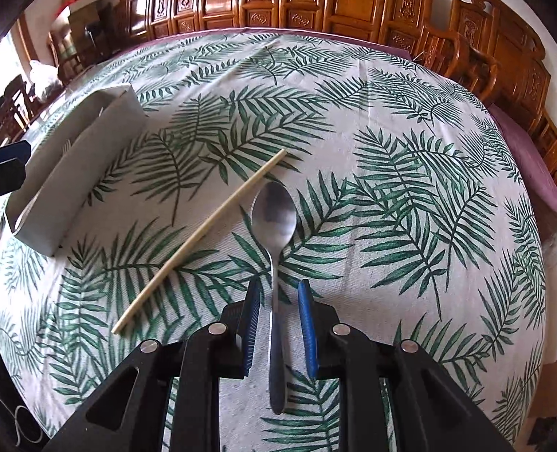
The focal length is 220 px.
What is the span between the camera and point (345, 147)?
0.614 feet

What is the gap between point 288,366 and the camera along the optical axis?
0.361 feet

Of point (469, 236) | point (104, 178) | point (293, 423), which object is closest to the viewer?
point (293, 423)

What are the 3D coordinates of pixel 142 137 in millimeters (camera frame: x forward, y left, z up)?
(204, 151, 100)

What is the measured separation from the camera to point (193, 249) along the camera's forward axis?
0.143 m

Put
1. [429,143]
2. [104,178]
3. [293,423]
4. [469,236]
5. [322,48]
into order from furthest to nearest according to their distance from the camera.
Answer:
[322,48], [429,143], [104,178], [469,236], [293,423]

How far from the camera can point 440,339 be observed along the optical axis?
0.110 metres

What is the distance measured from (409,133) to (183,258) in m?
0.253

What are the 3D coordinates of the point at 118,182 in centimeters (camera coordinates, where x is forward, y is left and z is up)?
(17.5, 15.5, 4.3)

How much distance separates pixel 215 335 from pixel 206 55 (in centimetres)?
45.8

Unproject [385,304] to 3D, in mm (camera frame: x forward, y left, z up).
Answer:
(125, -68, -50)

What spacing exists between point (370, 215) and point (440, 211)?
7.4 cm

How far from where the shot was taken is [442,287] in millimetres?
128

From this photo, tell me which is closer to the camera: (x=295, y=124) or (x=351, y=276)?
(x=351, y=276)

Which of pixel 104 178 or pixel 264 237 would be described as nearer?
pixel 264 237

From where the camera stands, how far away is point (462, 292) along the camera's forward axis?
0.124 meters

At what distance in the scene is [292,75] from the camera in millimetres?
257

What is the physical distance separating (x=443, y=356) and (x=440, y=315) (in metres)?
0.031

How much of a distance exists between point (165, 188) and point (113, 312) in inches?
4.23

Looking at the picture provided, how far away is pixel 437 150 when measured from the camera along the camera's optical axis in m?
0.194

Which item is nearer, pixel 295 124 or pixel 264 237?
pixel 264 237

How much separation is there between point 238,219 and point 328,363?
111 mm

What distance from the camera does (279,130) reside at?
19.8 centimetres
